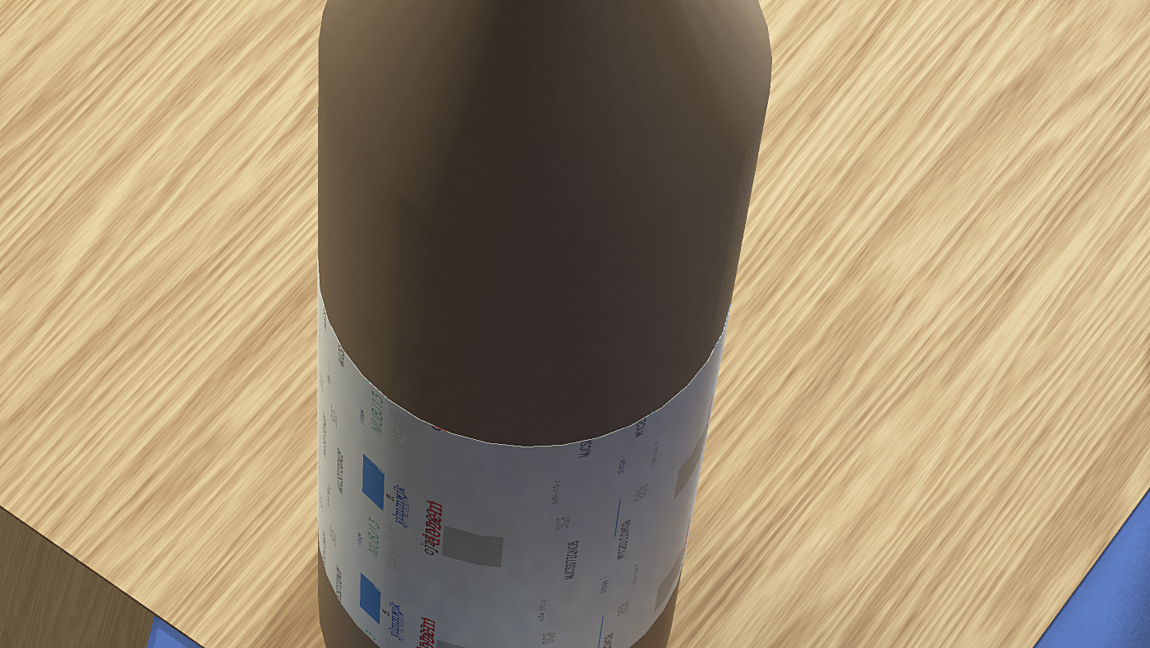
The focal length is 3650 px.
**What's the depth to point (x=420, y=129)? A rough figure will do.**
68 cm.

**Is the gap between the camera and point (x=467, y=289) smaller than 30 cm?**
No.

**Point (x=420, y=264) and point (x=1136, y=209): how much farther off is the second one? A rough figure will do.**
27 cm.

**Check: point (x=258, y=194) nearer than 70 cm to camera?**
No.

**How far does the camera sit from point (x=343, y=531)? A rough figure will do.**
82 cm.

